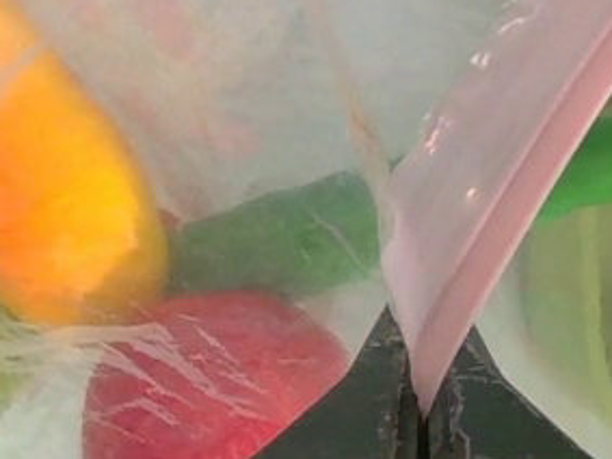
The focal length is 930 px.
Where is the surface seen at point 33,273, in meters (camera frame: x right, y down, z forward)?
(-0.085, 0.014, 0.312)

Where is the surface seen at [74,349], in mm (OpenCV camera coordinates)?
(-74, 39, 318)

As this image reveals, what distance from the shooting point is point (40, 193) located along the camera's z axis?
12.33 inches

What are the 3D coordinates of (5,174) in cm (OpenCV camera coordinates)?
(-9.5, -1.8, 31.5)

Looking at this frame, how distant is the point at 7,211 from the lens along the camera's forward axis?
1.024ft

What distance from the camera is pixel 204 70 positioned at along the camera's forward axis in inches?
14.35

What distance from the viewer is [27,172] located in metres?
0.315

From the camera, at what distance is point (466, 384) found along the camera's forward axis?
4.16 inches

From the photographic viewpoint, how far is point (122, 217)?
31.8 cm

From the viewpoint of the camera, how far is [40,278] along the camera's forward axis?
0.312 m

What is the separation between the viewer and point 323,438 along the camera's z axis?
0.301 ft

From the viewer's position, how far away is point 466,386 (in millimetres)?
105
